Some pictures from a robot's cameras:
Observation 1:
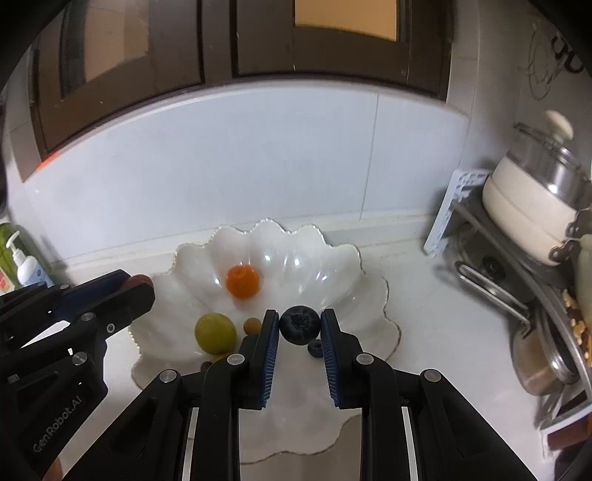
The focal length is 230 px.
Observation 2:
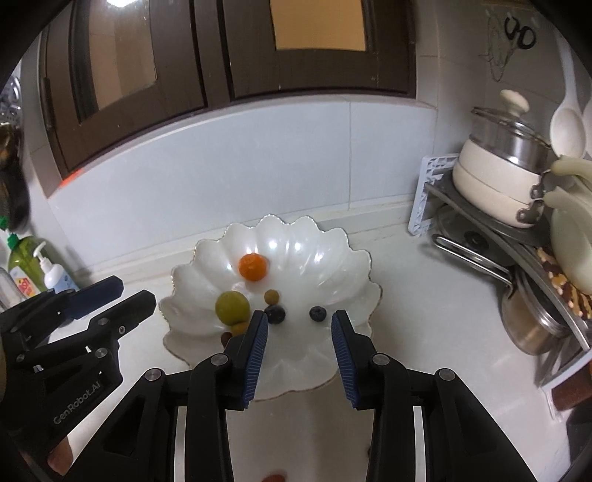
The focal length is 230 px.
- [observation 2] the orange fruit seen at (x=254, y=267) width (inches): 1.9
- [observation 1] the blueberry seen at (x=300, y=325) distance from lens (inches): 4.6
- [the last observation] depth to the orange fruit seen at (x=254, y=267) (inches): 13.7
